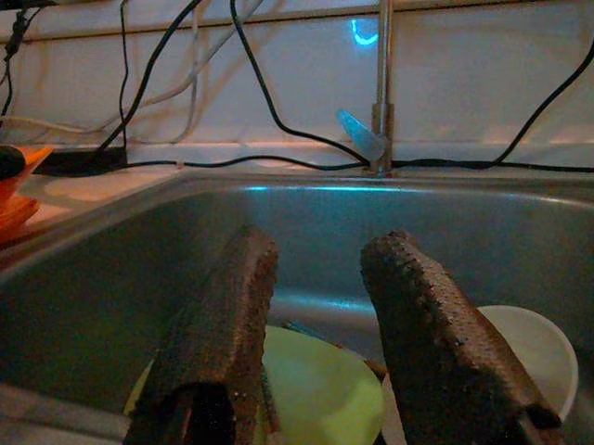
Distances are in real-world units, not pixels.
What's the length of the vector from the spot at pixel <6, 272> to the spot at pixel <292, 367>? Roughly is fine. Reply in plain English.
In the real scene, the spot at pixel <6, 272> and the spot at pixel <292, 367> are separated by 10 inches, point to point.
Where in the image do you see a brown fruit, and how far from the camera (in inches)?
I don't see the brown fruit anywhere in the frame.
Is a chrome faucet in the frame?
Yep
How far does the camera sit from the spot at pixel <108, 127>? Roughly is fine. Reply in plain English.
From where the picture was taken, the spot at pixel <108, 127> is about 23 inches away.
